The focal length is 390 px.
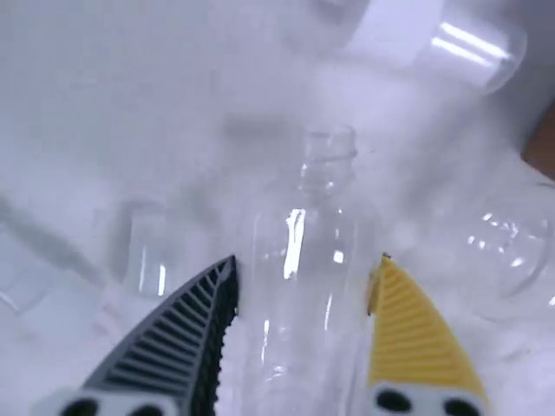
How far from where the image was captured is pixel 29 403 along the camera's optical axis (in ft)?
0.552

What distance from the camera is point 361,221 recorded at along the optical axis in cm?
12.8

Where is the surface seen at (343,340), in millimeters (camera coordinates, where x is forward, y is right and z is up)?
(143, 24, -47)

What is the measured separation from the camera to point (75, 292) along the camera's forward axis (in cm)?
14.4

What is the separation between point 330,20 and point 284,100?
0.025 m

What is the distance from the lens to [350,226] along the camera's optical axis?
5.00 inches

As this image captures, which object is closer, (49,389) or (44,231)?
(44,231)

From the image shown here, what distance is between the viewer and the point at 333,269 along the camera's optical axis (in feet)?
0.435

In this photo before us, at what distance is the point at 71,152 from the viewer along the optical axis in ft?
0.400

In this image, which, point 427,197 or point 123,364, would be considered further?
point 427,197

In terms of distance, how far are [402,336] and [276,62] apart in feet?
0.264

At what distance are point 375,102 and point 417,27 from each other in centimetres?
2.2

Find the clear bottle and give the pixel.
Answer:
(299,260)

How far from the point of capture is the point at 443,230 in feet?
0.439

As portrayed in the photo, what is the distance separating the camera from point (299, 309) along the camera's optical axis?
139 millimetres

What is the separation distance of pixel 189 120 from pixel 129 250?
0.168 ft

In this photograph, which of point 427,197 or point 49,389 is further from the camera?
point 49,389

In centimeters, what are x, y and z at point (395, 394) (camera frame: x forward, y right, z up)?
(7.4, 2.2, -3.5)
